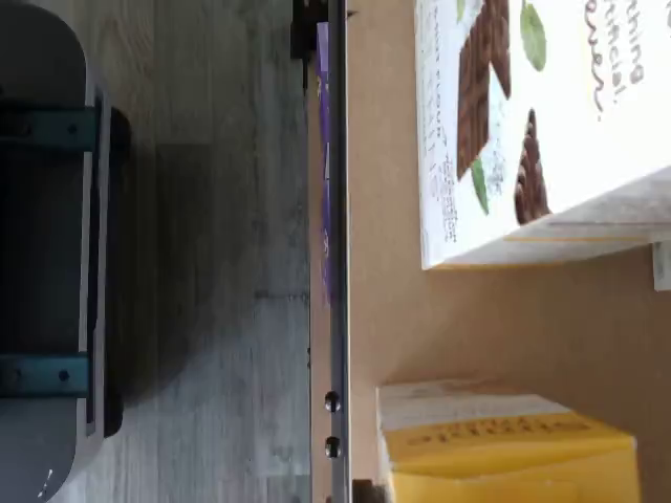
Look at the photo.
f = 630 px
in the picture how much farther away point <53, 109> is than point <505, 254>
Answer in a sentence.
It's 42.5 centimetres deeper.
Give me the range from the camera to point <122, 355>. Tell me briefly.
Looks like 96.4 centimetres.
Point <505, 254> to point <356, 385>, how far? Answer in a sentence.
I get 8.5 centimetres.
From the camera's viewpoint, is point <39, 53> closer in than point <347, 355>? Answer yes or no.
no
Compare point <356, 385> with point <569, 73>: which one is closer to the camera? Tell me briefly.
Point <569, 73>, it seems.
